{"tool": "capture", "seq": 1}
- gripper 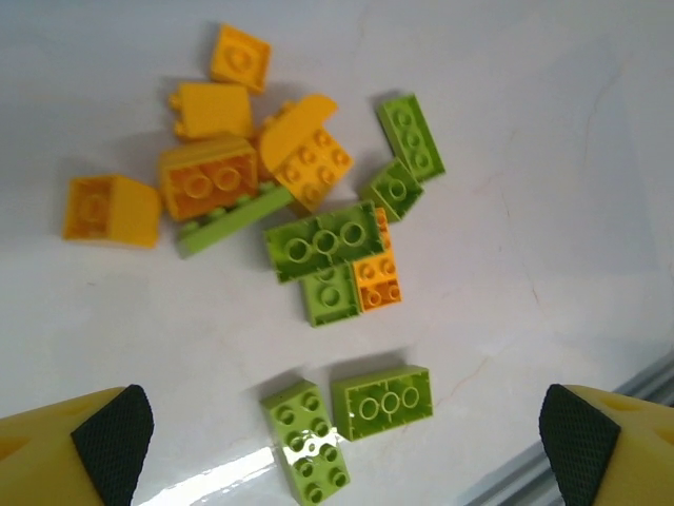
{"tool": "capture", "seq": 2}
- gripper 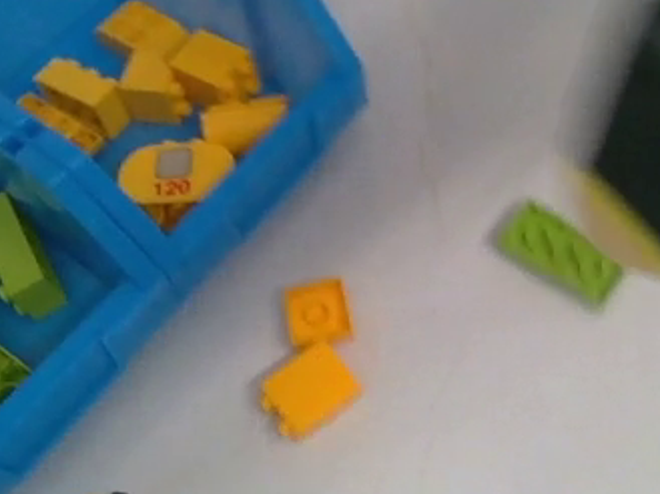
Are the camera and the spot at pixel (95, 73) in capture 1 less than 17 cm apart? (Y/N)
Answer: N
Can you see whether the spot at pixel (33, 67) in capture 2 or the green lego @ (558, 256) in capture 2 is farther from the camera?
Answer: The spot at pixel (33, 67) in capture 2
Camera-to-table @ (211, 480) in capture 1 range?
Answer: 22.7 cm
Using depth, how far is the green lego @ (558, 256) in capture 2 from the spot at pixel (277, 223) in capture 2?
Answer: 15.5 cm
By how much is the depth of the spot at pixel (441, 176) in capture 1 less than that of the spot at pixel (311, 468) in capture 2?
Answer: 5.1 cm
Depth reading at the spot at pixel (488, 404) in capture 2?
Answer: 37.8 cm
